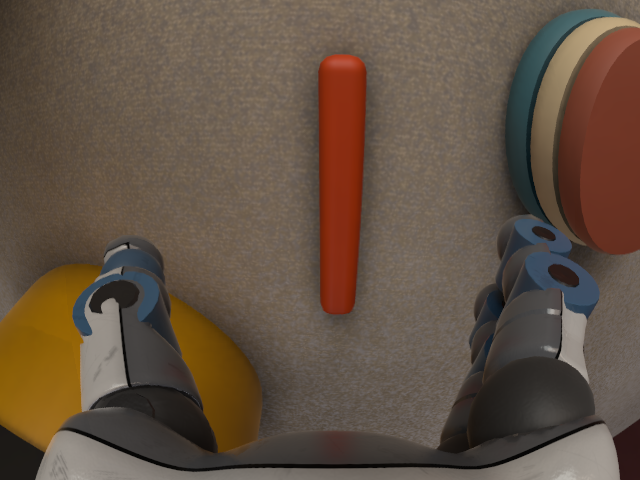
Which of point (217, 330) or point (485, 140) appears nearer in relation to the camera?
point (485, 140)

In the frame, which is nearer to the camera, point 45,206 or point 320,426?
point 45,206

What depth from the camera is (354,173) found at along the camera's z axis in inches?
5.94

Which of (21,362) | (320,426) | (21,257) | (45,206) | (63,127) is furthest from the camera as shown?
(320,426)

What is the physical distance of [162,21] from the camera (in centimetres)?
12.5

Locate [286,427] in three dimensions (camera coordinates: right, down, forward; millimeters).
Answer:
(-36, 204, 313)

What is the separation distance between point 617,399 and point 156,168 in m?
0.71

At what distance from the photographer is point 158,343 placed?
0.07 m

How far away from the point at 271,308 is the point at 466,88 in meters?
0.18

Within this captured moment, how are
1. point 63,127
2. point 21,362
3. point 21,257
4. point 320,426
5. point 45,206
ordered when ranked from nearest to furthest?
point 21,362 → point 63,127 → point 45,206 → point 21,257 → point 320,426

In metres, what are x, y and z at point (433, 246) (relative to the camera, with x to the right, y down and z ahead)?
(0.070, 0.004, 0.191)

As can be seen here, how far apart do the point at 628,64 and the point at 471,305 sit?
0.611 ft

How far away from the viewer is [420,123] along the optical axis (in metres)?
0.15

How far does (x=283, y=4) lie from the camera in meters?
0.12

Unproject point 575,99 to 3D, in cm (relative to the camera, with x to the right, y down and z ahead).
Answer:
(11.0, -6.1, 10.0)

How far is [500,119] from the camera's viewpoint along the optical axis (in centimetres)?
14.9

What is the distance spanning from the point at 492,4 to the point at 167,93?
174 mm

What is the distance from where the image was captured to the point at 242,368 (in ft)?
0.76

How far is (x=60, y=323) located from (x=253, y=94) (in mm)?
176

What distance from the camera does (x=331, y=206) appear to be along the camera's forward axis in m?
0.16

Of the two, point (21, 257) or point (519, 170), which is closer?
point (519, 170)

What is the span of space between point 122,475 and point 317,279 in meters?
0.18

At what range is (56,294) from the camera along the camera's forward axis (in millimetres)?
169
